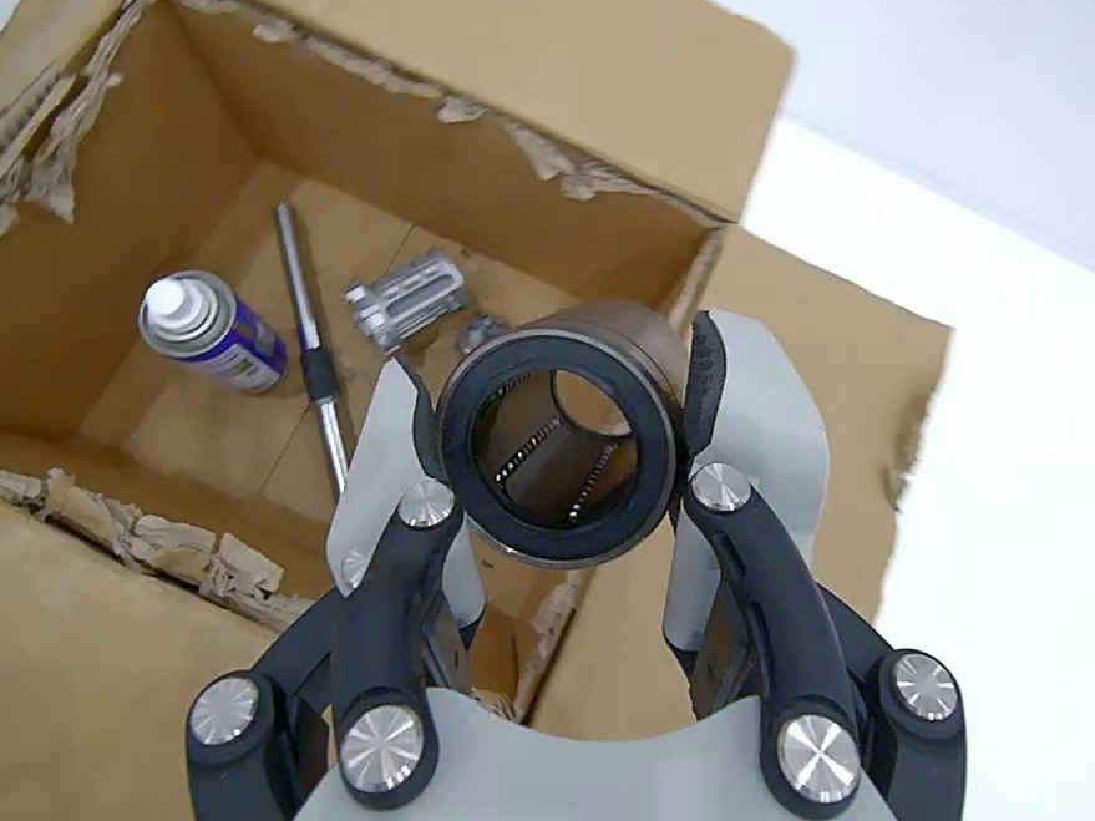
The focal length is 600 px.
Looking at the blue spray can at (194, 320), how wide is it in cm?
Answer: 4.0 centimeters wide.
